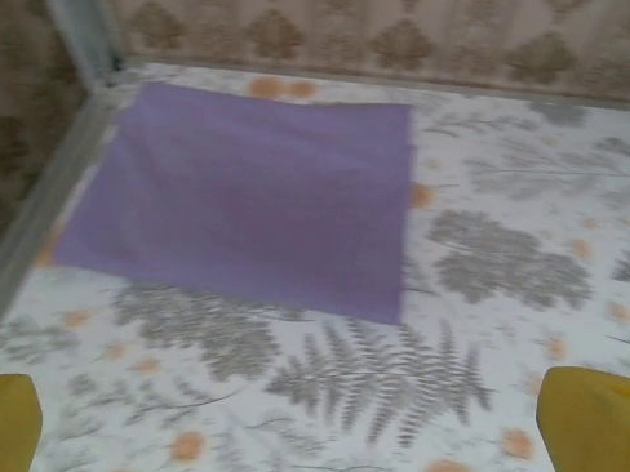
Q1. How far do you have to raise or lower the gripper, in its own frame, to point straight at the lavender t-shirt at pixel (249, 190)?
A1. 10.6 centimetres down

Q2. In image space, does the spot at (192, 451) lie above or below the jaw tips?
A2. below

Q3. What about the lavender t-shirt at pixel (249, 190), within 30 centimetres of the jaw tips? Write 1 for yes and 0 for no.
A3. 0

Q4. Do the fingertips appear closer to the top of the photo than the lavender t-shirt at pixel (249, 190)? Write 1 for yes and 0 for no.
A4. 0

